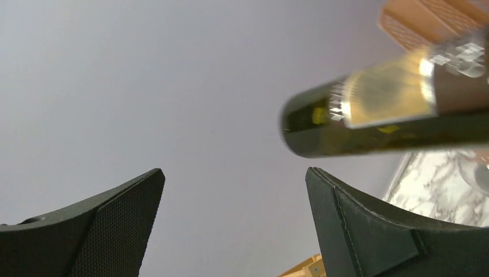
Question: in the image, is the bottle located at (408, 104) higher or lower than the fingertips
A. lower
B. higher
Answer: B.

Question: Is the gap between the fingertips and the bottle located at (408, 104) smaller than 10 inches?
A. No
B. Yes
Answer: B.

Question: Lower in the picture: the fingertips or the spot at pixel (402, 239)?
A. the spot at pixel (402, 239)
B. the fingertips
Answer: A.

